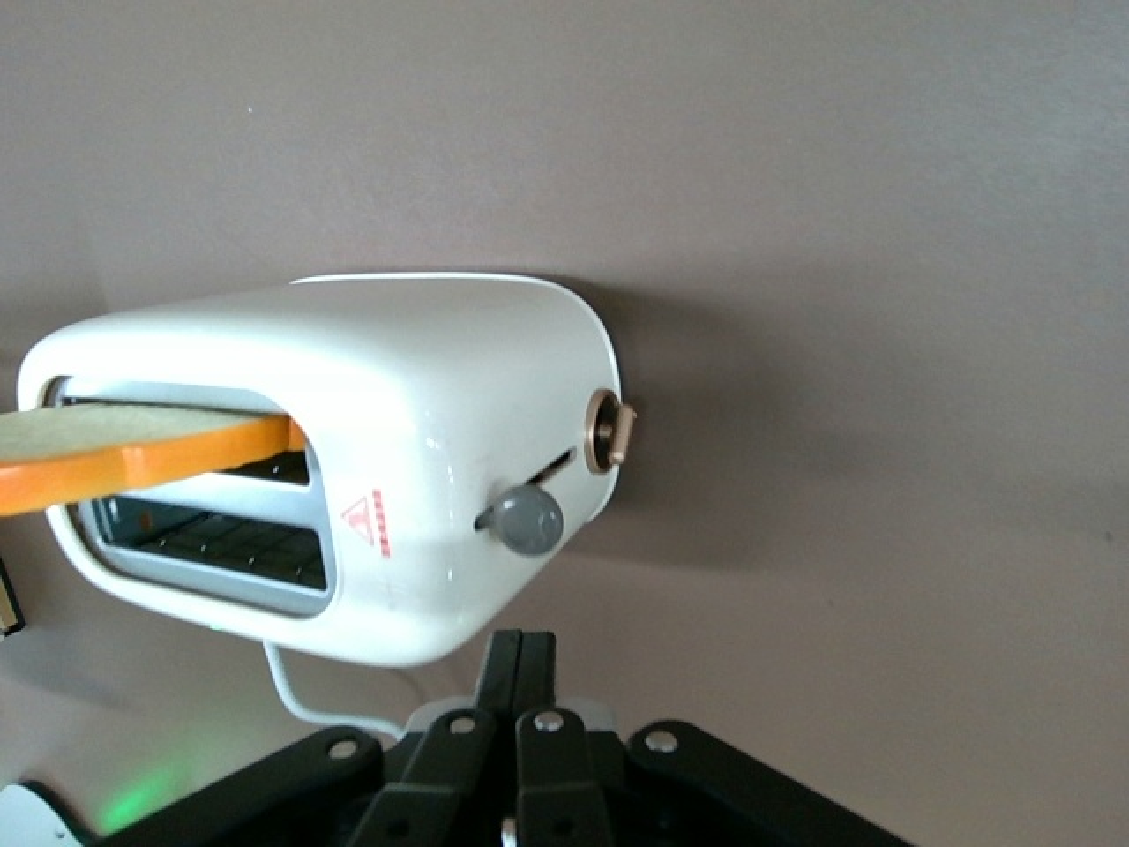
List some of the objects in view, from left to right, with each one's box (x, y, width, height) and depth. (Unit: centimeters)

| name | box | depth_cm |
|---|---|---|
| toy bread slice | [0, 402, 302, 113] | 19.0 |
| white toaster | [18, 274, 614, 393] | 21.9 |

